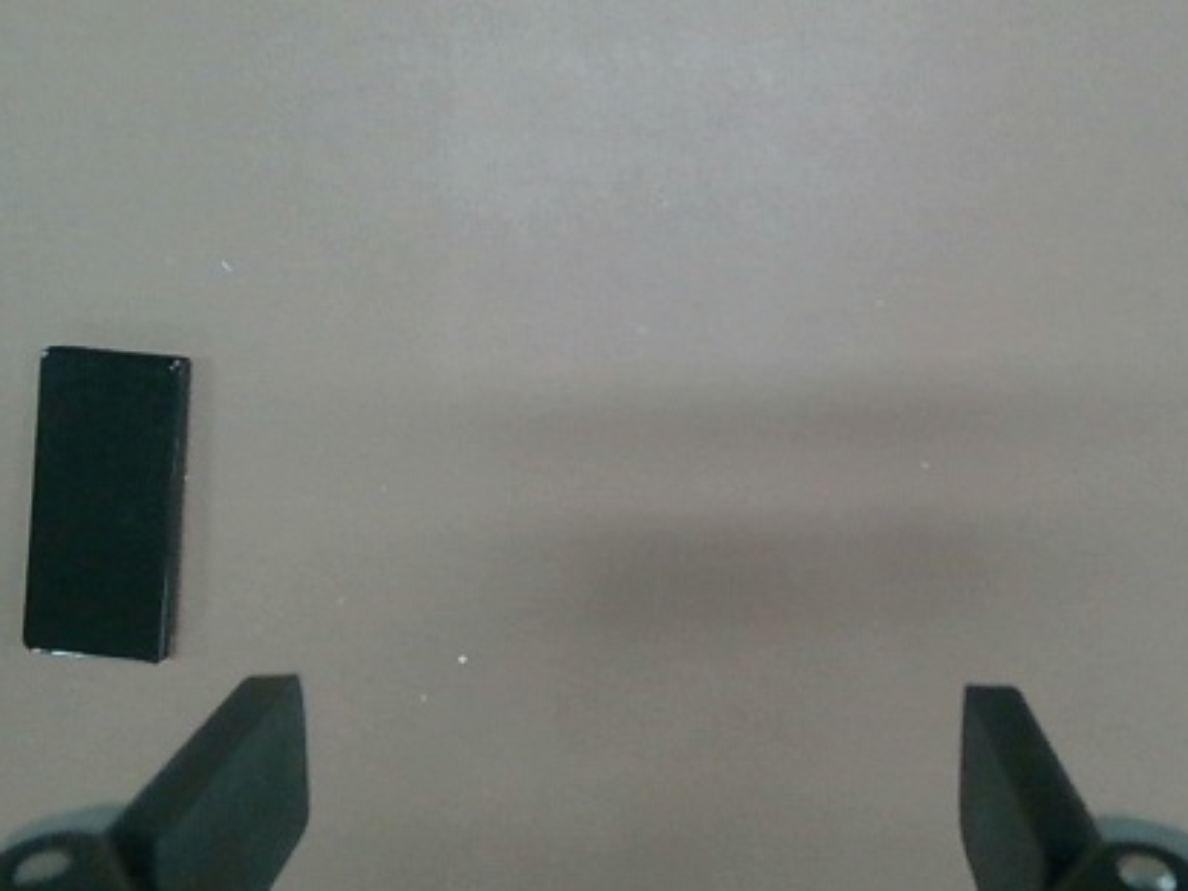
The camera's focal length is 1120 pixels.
<question>Compared to 4 cm, is the phone wider? Format: JSON</question>
<answer>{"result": true}</answer>
<question>camera to the phone distance pls
Answer in cm. Format: JSON</question>
<answer>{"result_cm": 56.1}</answer>
